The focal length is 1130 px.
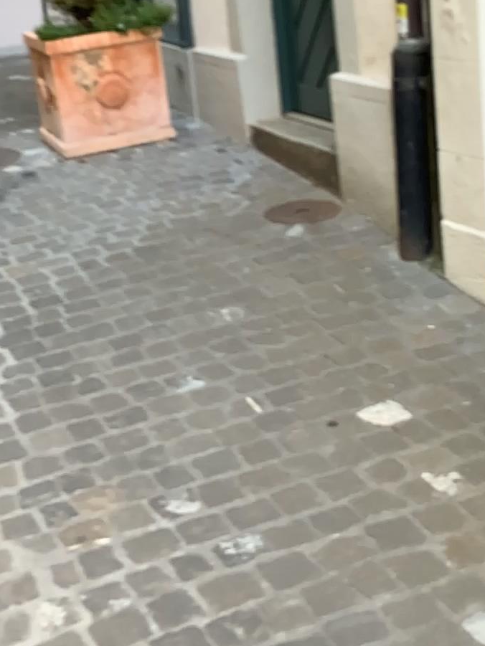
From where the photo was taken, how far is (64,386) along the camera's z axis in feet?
9.96

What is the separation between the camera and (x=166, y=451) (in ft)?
8.86

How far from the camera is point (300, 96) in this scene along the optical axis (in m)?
4.82

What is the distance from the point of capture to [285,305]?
3.42 metres

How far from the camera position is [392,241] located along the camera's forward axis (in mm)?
3757

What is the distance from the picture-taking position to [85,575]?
89.7 inches

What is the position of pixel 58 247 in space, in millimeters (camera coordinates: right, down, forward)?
(-662, -273, 4036)

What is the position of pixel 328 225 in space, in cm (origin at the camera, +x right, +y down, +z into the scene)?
(30, -34, 398)

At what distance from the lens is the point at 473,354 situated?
9.93ft

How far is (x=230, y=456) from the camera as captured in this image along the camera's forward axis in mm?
2659

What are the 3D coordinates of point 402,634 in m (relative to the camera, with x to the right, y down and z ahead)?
(0.28, 0.54, 2.06)

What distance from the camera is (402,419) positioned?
2750 mm
